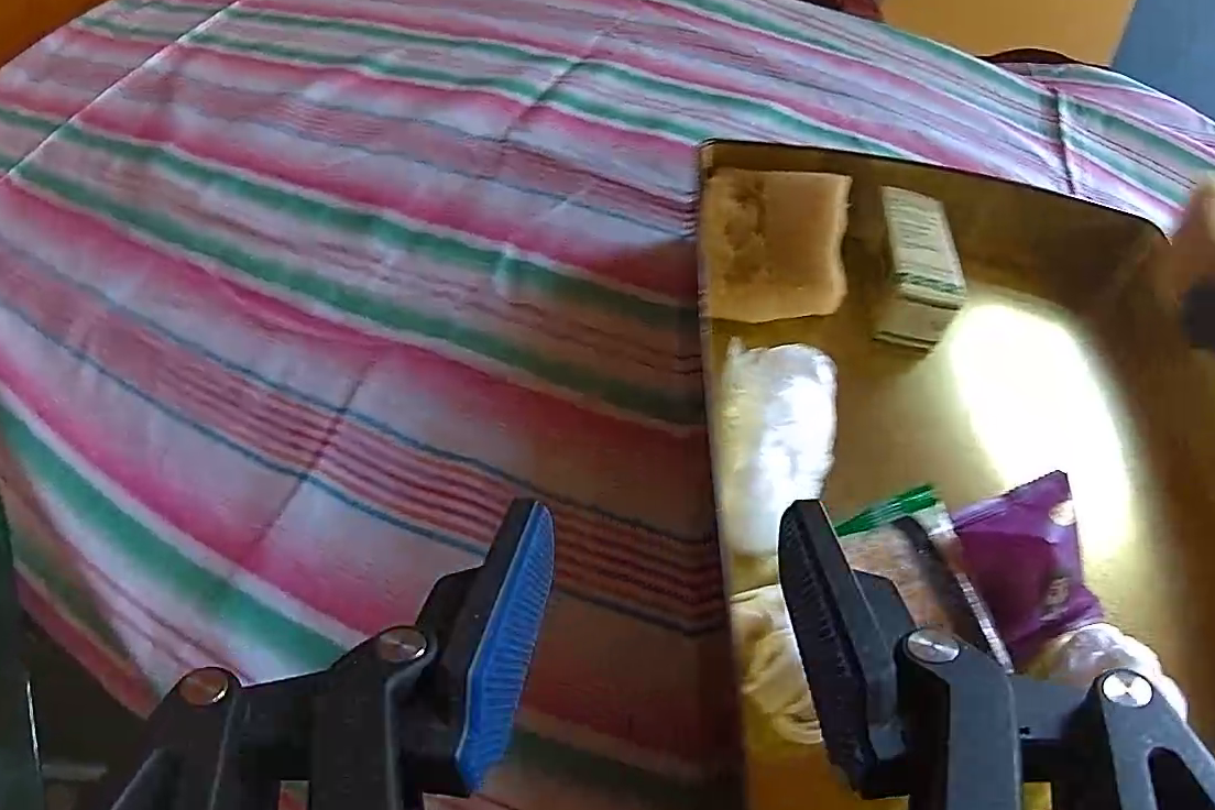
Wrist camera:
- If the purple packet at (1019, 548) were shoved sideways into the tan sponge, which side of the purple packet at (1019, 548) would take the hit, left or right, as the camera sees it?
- Left.
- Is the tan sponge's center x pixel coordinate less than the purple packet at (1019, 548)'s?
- Yes.
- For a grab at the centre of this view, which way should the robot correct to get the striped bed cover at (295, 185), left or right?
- Left.
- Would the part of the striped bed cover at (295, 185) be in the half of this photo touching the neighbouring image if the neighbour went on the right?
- No.
